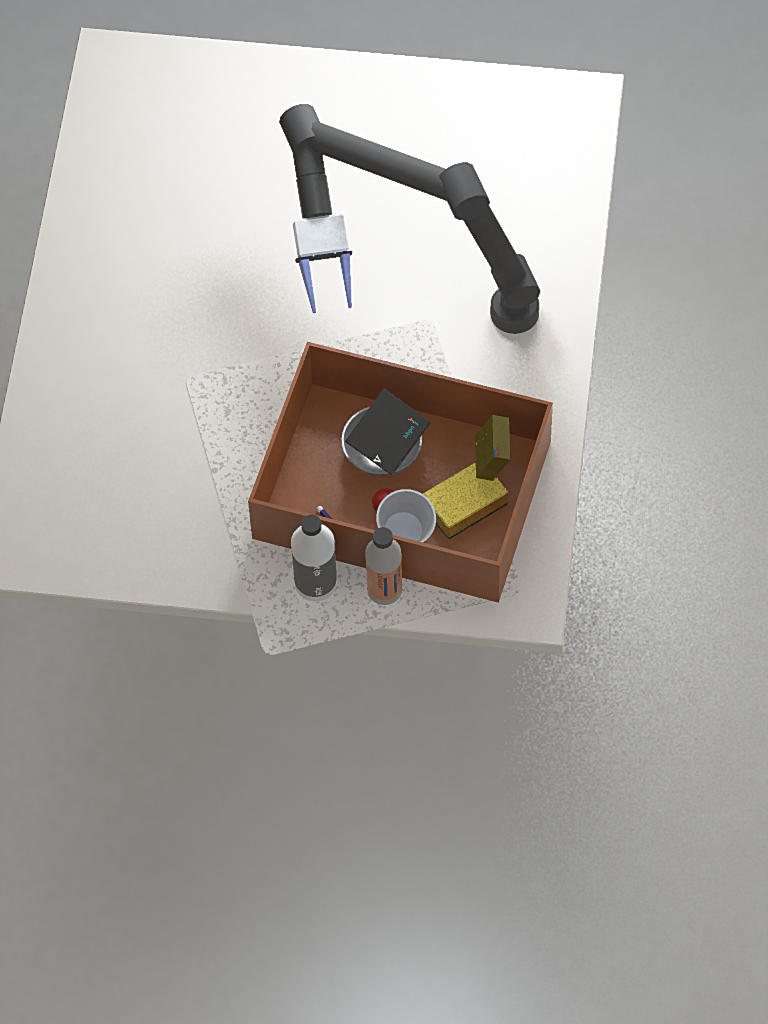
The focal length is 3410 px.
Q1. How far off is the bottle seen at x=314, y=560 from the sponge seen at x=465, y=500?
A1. About 0.3 m.

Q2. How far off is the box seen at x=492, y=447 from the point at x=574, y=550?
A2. About 1.0 m.

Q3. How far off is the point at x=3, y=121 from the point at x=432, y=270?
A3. About 1.5 m.

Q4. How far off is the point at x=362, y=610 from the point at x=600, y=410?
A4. About 1.2 m.

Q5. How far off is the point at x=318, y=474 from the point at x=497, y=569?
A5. About 0.4 m.

